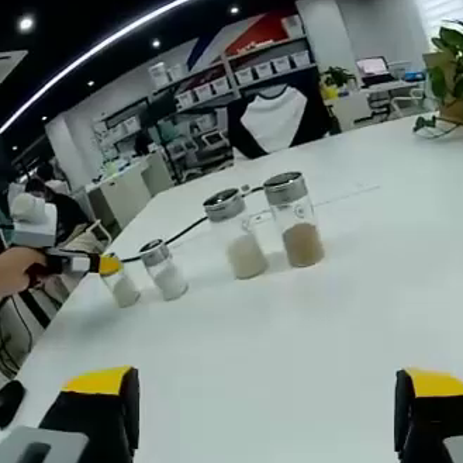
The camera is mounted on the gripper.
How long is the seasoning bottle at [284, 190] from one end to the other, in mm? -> 130mm
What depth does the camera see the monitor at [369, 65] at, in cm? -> 278.8cm
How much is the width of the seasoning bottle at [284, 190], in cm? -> 5.1cm
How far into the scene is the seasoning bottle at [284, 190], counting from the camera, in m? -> 0.370m
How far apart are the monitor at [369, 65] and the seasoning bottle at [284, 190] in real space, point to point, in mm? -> 3278mm
